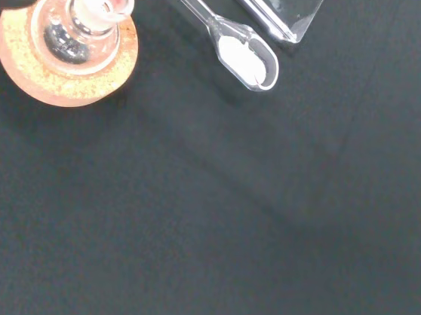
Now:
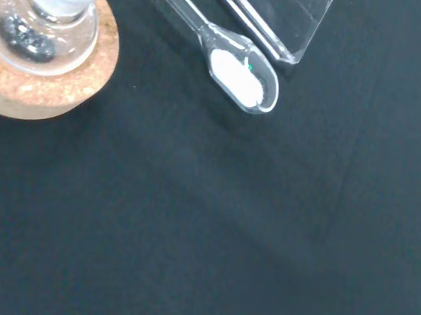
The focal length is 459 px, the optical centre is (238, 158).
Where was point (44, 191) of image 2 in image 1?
[86, 161]
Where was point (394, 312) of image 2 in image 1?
[386, 258]
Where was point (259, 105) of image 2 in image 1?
[260, 84]
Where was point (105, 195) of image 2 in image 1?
[132, 164]
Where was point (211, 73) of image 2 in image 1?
[219, 58]
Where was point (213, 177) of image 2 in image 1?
[221, 146]
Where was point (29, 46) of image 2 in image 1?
[68, 51]
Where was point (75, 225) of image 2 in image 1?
[110, 187]
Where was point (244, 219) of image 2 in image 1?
[248, 181]
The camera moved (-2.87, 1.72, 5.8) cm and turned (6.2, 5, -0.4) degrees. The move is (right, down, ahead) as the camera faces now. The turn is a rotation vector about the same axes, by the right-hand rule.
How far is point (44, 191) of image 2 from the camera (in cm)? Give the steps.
Same point in image 1: (86, 161)
Lens distortion: small
With the camera's turn undone = (86, 161) rotated by (-6.2, -5, 0.4) degrees = (39, 211)
Parallax in y = 211 − 191 = 20 px
Pixels from centre = 211 − 158 = 53 px
Depth = (focal length × move down − pixels from centre × move ahead) / parallax = (459 × 1.72 − 53 × 5.8) / 20 = (789.48 − 307.4) / 20 = 482.08 / 20 = 24.1 cm
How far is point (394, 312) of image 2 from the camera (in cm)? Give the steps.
Same point in image 1: (386, 258)
Lens distortion: small
With the camera's turn undone = (386, 258) rotated by (-6.2, -5, 0.4) degrees = (346, 309)
Parallax in x = 346 − 394 = -48 px
Pixels from centre = 346 − 238 = 108 px
Depth = (focal length × move right − pixels from centre × move ahead) / parallax = (459 × (-2.87) − 108 × 5.8) / (-48) = (-1317.33 − 626.4) / (-48) = -1943.73 / (-48) = 40.5 cm
